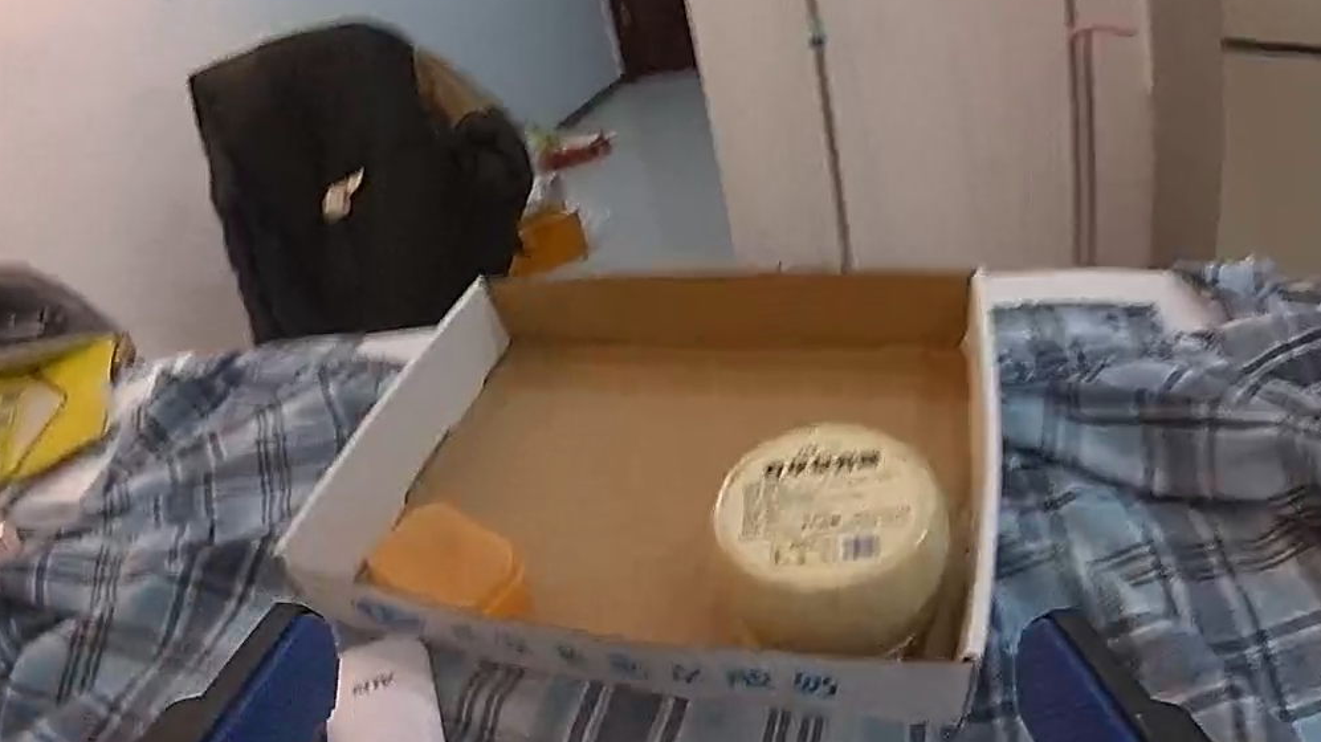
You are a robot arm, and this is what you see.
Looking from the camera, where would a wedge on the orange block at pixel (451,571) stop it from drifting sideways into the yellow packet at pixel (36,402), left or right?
Left
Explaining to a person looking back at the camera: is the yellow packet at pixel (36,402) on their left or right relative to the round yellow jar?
Right
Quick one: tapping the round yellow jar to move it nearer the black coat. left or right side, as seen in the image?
Right
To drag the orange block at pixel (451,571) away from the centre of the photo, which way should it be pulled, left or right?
Left
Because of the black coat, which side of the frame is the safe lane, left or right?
Right
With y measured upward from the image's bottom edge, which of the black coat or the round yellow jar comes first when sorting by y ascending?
The round yellow jar
